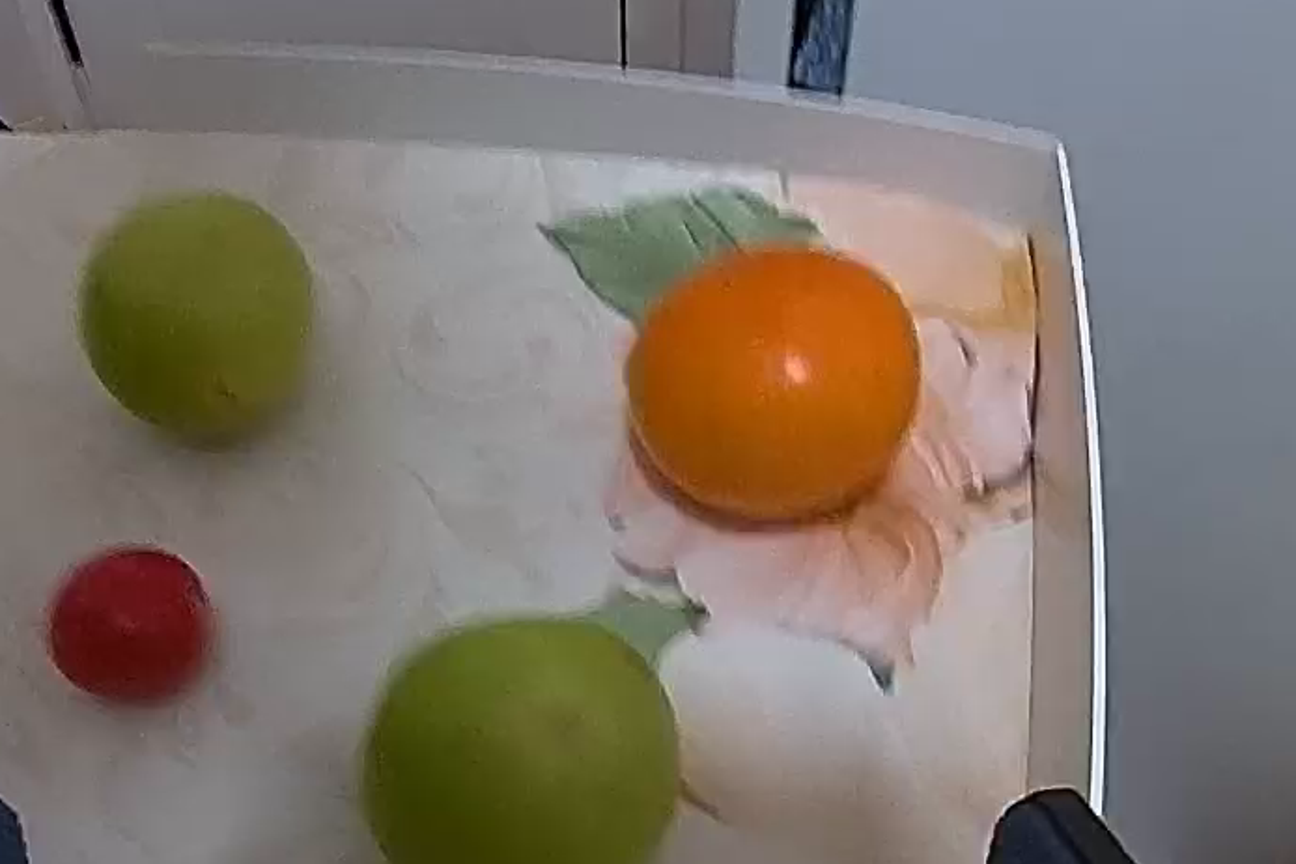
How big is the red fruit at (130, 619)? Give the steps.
Real span ≈ 3.0 cm
Endpoints: (130, 547), (130, 706)
Span in pixels = 706 - 547 = 159 px
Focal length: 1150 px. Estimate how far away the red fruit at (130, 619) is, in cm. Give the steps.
Depth = focal length × real span / span in pixels = 1150 × 3.0 / 159 = 21.7 cm
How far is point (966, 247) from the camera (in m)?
0.27
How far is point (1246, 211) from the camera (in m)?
0.33
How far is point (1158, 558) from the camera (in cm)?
47.8
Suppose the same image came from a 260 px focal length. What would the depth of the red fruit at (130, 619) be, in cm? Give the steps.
Depth = focal length × real span / span in pixels = 260 × 3.0 / 159 = 4.9 cm
